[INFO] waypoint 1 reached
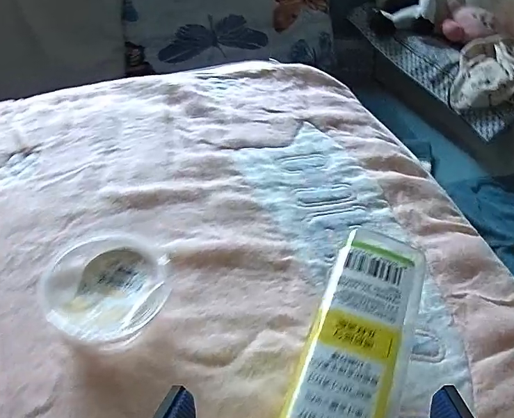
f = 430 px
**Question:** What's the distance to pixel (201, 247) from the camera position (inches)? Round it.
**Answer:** ~10 inches

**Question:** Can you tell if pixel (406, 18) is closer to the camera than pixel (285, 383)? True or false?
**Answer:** false

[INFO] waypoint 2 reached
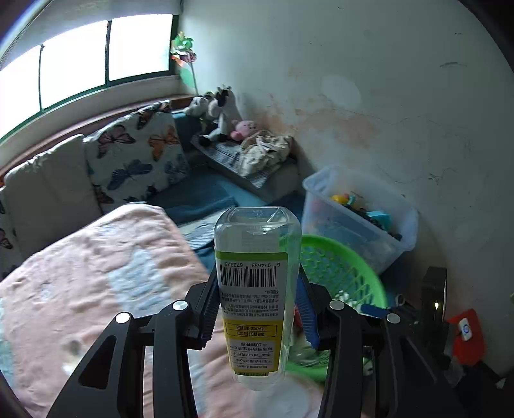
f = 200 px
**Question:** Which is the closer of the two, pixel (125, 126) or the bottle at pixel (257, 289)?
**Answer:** the bottle at pixel (257, 289)

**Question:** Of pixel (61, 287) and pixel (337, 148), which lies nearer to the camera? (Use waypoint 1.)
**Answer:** pixel (61, 287)

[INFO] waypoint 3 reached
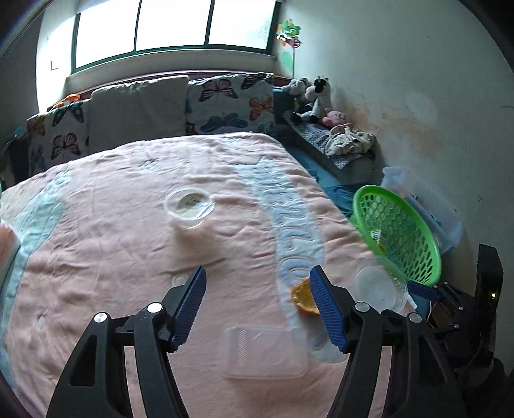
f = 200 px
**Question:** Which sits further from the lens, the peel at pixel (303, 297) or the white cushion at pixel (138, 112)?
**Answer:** the white cushion

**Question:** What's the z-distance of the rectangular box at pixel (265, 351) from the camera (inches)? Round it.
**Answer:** ~7 inches

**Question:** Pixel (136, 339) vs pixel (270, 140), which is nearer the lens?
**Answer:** pixel (136, 339)

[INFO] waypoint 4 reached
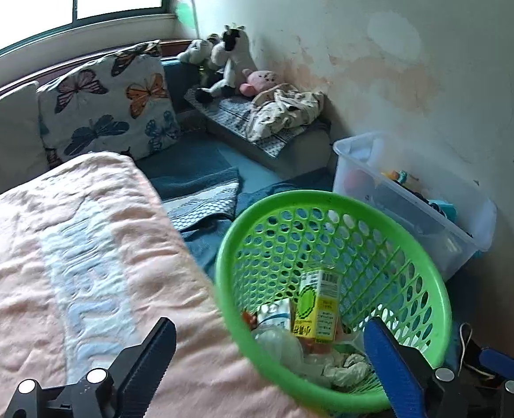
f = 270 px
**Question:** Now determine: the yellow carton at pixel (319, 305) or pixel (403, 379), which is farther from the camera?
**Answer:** the yellow carton at pixel (319, 305)

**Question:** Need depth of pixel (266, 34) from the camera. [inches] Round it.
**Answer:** ~41 inches

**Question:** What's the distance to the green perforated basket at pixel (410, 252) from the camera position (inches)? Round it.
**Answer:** ~13 inches

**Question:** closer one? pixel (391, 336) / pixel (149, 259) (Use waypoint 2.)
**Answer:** pixel (391, 336)

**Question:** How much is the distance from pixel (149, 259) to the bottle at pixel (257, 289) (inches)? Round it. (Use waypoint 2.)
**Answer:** ~12 inches

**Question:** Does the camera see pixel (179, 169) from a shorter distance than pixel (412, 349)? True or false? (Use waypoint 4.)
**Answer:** false

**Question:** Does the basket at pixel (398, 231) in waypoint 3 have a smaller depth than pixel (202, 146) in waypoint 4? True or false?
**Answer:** true

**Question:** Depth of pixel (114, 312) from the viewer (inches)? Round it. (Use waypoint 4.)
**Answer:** ~8 inches

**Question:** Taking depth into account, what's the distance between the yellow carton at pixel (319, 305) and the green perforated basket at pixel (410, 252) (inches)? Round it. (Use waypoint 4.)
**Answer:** ~6 inches

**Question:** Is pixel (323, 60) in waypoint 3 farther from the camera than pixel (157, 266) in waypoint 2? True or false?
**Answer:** true

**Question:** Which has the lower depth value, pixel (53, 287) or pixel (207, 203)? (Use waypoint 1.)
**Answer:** pixel (53, 287)

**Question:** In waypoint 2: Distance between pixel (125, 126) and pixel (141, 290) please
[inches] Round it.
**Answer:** ~36 inches

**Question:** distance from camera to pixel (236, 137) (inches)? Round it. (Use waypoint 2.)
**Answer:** ~41 inches

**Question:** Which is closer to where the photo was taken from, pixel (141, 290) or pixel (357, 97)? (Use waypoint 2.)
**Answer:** pixel (141, 290)

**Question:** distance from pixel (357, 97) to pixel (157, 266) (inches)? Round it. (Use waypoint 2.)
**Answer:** ~35 inches

